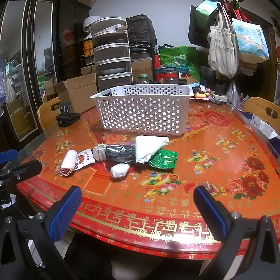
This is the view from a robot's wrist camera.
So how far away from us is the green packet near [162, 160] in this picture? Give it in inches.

10.7 inches.

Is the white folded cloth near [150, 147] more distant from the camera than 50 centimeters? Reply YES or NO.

NO.

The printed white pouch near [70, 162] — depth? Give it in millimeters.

The printed white pouch near [70, 162] sits about 272 millimeters away.

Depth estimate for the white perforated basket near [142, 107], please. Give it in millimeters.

I'd say 341 millimeters.

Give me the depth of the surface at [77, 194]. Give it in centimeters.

Maybe 9.5 centimeters.

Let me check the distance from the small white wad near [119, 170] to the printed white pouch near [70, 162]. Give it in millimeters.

roughly 126 millimeters

